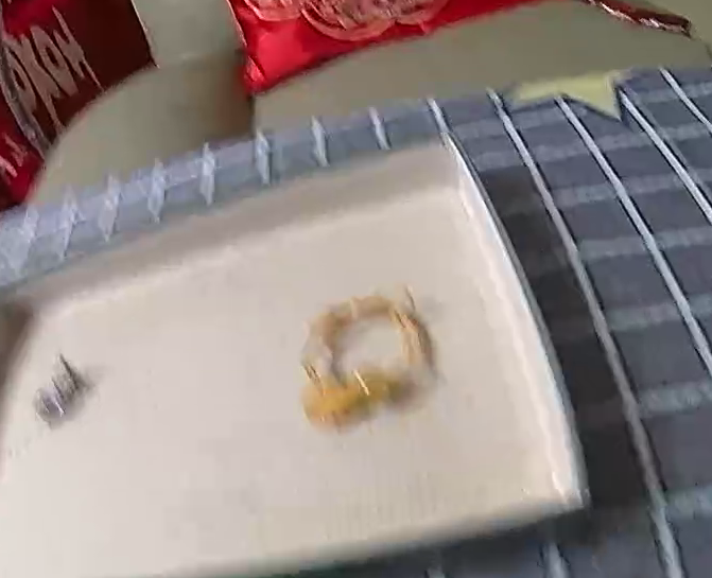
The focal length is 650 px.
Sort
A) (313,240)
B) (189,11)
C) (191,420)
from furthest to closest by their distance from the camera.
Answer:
(189,11) → (313,240) → (191,420)

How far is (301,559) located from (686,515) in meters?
0.131

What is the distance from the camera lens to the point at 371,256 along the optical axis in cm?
32.3

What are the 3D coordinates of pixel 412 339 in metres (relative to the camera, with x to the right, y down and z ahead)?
(0.024, 0.021, 0.274)

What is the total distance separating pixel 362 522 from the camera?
22.1cm

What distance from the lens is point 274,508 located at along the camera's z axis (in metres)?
0.233

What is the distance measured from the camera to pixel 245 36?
32.14 inches

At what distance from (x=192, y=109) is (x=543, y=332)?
60.5cm

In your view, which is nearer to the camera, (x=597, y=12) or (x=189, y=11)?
(x=597, y=12)

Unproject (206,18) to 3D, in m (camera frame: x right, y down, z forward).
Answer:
(-0.220, -0.438, 0.957)

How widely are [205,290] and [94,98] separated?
0.957 meters

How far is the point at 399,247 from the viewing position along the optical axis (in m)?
0.323

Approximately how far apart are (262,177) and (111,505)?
0.234 m

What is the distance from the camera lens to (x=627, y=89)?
15.18 inches

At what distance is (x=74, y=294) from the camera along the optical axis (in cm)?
36.7

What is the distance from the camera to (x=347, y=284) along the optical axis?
312 mm

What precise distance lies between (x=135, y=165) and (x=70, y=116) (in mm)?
525

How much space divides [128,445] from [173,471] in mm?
32

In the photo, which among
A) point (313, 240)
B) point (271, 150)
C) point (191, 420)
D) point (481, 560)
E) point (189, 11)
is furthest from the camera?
point (189, 11)

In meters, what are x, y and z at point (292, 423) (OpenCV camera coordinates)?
(-0.026, 0.055, 0.260)

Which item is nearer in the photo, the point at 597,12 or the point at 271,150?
the point at 271,150

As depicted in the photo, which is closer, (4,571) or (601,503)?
(601,503)

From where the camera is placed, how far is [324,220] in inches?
13.84
